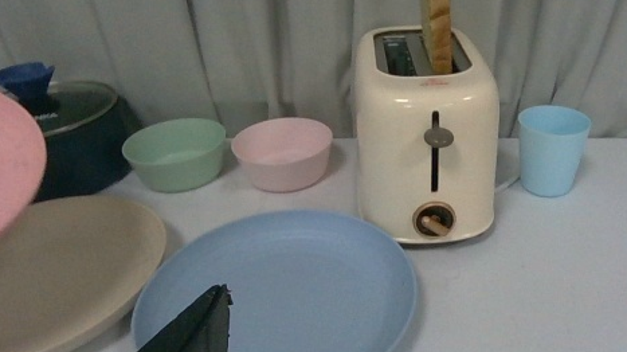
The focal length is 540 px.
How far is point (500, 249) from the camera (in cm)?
52.0
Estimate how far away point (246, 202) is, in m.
0.60
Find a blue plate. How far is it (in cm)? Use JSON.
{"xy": [281, 304], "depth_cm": 45.4}
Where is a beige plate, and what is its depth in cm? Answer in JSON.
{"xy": [46, 276], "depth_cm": 49.1}
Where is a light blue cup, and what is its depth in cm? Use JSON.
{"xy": [552, 149], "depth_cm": 55.9}
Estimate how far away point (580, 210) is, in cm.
57.3
